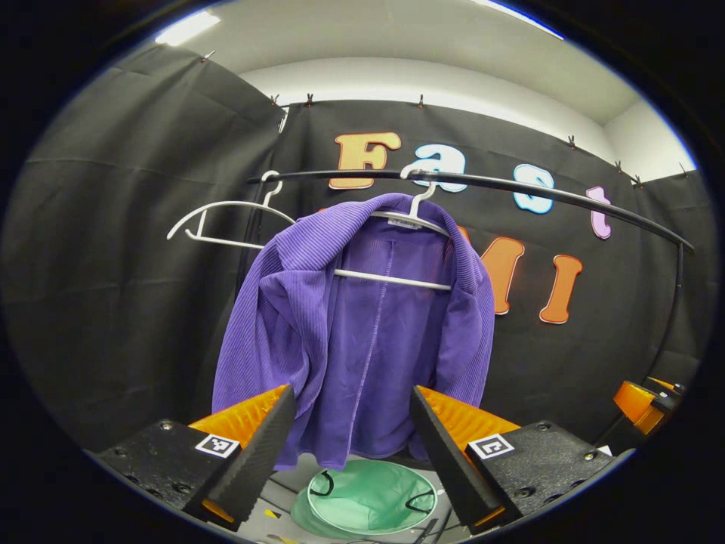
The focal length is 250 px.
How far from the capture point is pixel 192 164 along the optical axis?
57.5cm

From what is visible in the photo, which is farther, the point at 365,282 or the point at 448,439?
the point at 365,282

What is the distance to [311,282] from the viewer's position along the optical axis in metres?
0.250

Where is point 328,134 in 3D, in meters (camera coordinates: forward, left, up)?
(0.899, 0.148, 0.689)

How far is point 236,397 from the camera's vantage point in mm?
246

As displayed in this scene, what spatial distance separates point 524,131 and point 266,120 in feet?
3.945

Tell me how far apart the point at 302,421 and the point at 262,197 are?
1.697 feet

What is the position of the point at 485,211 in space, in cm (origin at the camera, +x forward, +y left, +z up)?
(76.4, -44.5, 24.9)

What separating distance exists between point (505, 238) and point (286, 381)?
0.829 m

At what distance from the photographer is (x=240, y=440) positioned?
6.9 centimetres

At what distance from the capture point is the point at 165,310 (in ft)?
1.866

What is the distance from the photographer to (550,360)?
0.721 m

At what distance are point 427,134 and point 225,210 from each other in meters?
0.856

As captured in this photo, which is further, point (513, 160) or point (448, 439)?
point (513, 160)

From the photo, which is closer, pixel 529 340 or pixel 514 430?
pixel 514 430

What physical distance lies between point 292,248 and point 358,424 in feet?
1.335

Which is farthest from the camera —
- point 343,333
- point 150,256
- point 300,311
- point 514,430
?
point 150,256

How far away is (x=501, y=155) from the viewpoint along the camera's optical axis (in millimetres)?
746

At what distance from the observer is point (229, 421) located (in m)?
0.082

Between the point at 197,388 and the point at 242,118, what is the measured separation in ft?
4.137

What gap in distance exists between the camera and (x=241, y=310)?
253 millimetres

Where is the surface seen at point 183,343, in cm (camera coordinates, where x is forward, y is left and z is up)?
(63.2, 62.2, -27.9)

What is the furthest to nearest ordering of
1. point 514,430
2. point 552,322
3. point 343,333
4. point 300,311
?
1. point 552,322
2. point 343,333
3. point 300,311
4. point 514,430
